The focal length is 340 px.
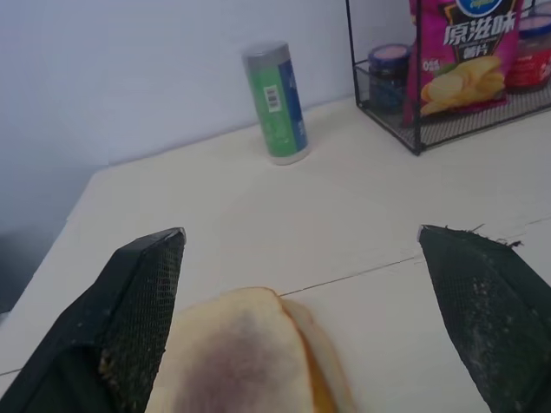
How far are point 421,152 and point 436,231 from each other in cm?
35.7

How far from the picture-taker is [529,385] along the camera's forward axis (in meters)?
0.061

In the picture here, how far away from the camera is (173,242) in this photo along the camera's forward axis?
0.305 ft

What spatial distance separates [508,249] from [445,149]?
38.0cm

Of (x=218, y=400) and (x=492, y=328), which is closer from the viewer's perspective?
(x=492, y=328)

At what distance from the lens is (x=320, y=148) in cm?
49.0

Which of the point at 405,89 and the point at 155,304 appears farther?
the point at 405,89

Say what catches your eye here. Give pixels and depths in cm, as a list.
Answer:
- bread slice [235,363]: 22.0 cm

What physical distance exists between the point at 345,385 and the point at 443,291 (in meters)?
0.171

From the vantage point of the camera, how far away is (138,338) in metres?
0.069

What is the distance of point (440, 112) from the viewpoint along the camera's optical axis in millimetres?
439

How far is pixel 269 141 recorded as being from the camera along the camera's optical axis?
47.4cm

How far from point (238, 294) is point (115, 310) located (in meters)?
0.208

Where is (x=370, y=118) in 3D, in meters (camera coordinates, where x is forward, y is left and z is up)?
(0.519, -0.144, 0.133)

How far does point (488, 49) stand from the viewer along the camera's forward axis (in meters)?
0.385

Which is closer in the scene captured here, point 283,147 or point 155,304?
point 155,304

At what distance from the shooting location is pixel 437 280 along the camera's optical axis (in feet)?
0.304

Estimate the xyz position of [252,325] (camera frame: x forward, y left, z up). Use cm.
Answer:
(23.8, 1.6, -8.3)
